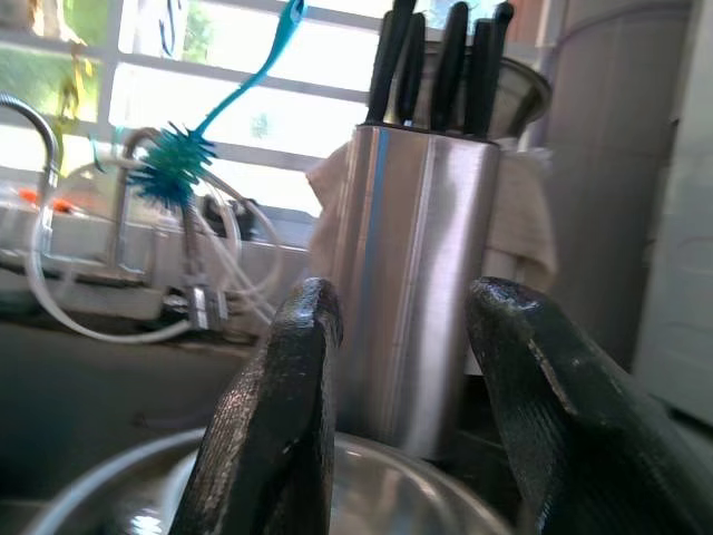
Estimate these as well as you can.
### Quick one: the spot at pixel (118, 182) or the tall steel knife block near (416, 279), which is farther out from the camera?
The spot at pixel (118, 182).

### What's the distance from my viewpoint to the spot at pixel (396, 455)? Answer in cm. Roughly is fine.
24 cm.

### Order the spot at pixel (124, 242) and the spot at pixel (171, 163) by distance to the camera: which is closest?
The spot at pixel (171, 163).

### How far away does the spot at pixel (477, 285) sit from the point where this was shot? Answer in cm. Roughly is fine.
10 cm.

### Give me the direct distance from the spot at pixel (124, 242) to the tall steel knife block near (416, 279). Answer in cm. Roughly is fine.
42 cm.

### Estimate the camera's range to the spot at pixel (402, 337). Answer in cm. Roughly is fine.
31 cm.

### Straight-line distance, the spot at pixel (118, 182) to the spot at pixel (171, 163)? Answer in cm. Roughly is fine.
19 cm.

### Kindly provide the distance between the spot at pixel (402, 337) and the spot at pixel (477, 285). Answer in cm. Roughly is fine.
22 cm.

